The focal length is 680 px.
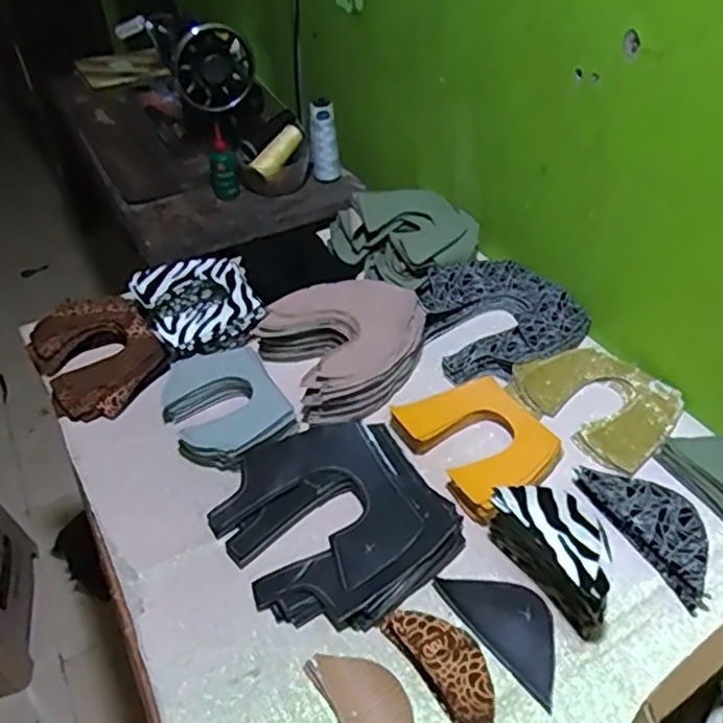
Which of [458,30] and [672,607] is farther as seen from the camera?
[458,30]

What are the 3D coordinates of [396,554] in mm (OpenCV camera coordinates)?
(31, 169, 598)

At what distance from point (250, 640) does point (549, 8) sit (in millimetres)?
683

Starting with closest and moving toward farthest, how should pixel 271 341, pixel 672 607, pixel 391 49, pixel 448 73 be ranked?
1. pixel 672 607
2. pixel 271 341
3. pixel 448 73
4. pixel 391 49

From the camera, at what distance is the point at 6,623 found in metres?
1.184

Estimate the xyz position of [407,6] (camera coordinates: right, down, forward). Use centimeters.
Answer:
(6.5, -49.5, 95.3)

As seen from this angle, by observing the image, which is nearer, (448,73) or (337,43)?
(448,73)

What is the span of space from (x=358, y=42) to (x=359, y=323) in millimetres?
567

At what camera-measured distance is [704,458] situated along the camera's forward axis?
65.9 centimetres

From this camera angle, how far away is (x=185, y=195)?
44.68 inches

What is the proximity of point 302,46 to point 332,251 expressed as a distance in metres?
0.472

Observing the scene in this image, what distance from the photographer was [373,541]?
61.1cm

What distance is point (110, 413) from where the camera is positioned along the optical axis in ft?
2.529

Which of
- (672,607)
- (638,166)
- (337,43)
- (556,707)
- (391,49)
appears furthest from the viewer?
(337,43)

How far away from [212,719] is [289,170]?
32.19 inches

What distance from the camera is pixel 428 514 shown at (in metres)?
0.620

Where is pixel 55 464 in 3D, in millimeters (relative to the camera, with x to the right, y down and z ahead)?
(-670, 225, 1498)

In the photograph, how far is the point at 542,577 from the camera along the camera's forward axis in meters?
0.585

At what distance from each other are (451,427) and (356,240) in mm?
319

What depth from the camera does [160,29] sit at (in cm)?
117.3

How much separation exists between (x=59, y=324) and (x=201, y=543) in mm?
371

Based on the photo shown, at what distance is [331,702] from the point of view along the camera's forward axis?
530 millimetres

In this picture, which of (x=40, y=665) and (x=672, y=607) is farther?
(x=40, y=665)
